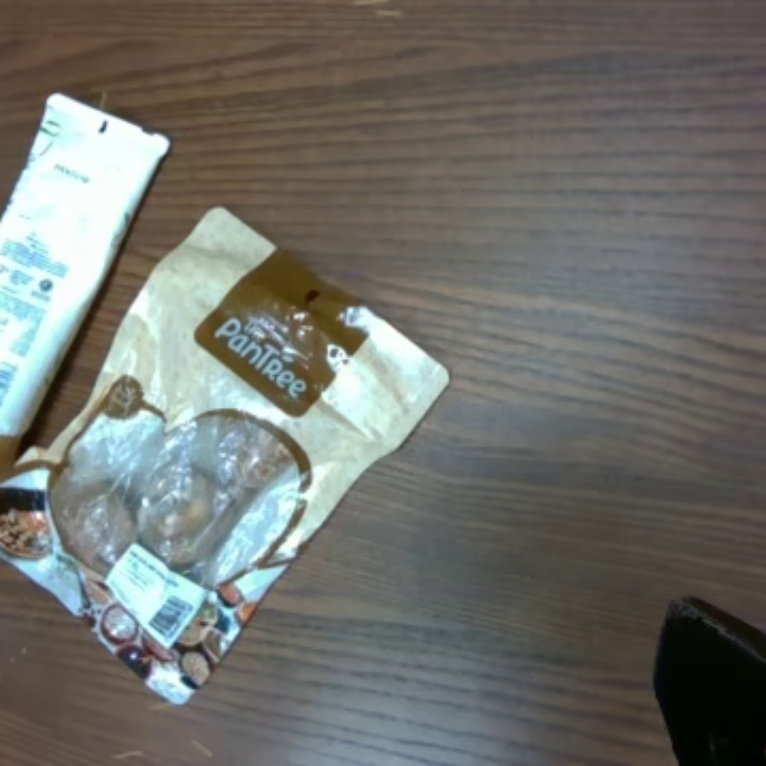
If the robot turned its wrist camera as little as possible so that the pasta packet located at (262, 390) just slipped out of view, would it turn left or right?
Right.
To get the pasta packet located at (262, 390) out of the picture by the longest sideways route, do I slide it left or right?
Right.
